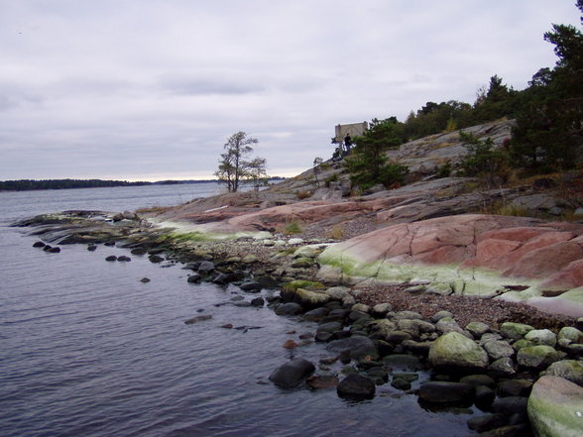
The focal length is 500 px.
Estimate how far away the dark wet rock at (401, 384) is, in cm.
857.0
